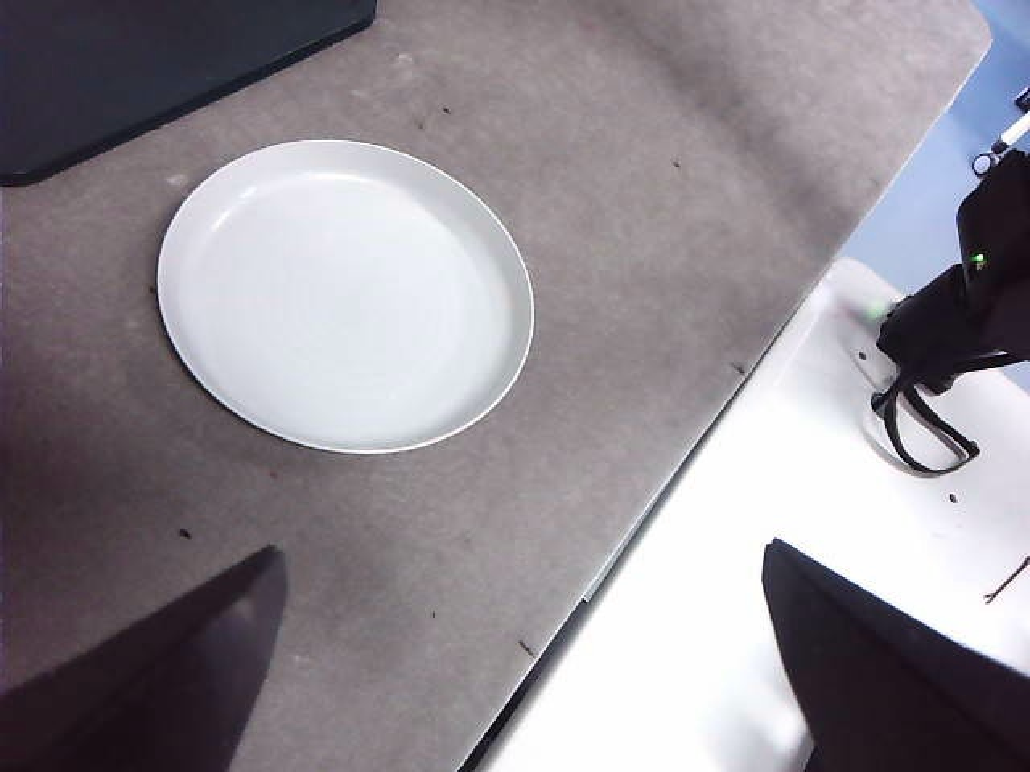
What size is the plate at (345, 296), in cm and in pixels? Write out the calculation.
True size ~ 18.7 cm
Opposite edges: (158, 296), (531, 296)
Size in pixels = 531 - 158 = 373 px
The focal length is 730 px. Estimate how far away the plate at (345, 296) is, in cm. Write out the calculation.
Distance = focal length * true size / size in pixels = 730 * 18.7 / 373 = 36.6 cm
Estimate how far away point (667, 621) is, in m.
0.375
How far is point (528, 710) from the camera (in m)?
0.334
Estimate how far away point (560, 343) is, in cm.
42.4
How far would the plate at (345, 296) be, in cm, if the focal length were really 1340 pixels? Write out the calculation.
Distance = focal length * true size / size in pixels = 1340 * 18.7 / 373 = 67.2 cm
